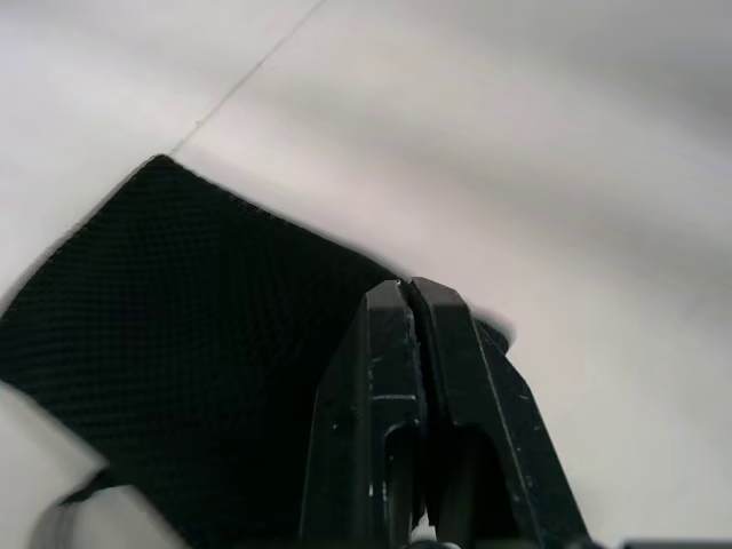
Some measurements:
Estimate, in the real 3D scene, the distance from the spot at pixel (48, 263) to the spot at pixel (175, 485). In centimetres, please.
around 9.2 cm
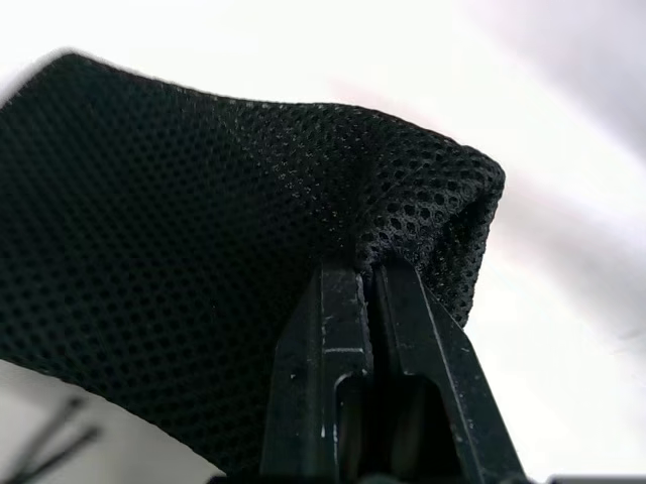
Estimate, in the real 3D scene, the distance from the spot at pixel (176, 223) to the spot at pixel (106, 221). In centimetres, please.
around 1.9 cm
